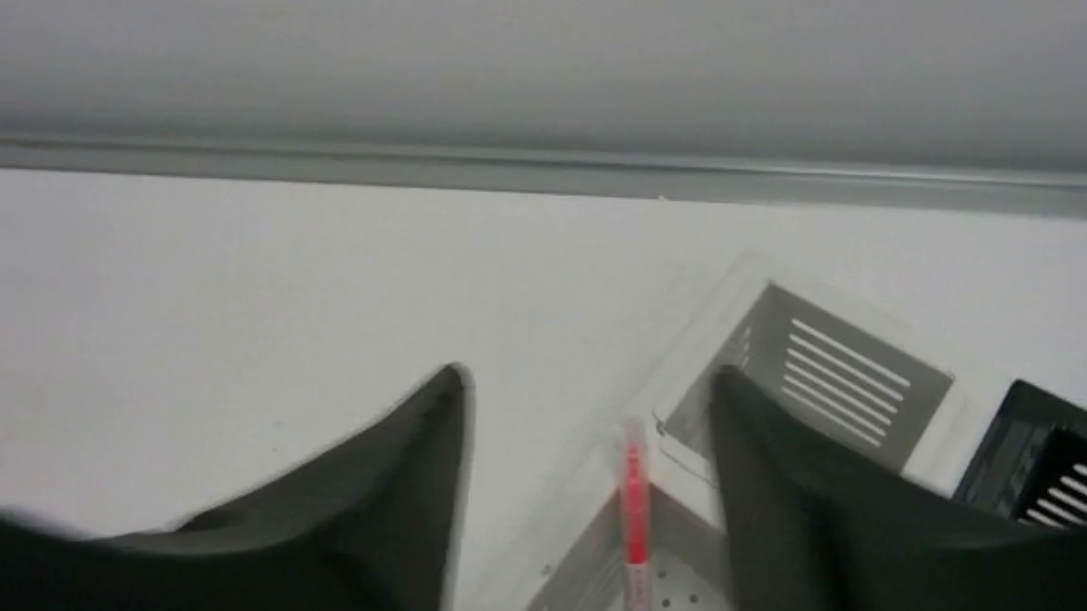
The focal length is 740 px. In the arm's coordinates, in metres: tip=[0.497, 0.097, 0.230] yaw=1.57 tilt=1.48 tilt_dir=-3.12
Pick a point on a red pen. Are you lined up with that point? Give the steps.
Red pen: pixel (636, 499)
Going straight down, the gripper lands at: (651, 561)
Offset right in the picture ≈ -0.002 m
Offset up in the picture ≈ 0.015 m
Picture right, in the arm's axes = (cos(yaw), sin(yaw)) = (cos(1.57), sin(1.57)) = (0.001, 1.000)
Picture up, in the arm's axes = (-sin(yaw), cos(yaw)) = (-1.000, 0.001)
Move = offset right * picture right + offset up * picture up = -0.002 * (0.001, 1.000) + 0.015 * (-1.000, 0.001) = (-0.015, -0.002) m
Target = tip + move = (0.497, 0.097) + (-0.015, -0.002) = (0.482, 0.095) m
Distance to move = sqrt((-0.015)^2 + (-0.002)^2) = 0.015 m
Lined up (within 0.02 m)? 0.015 < 0.02, so yes
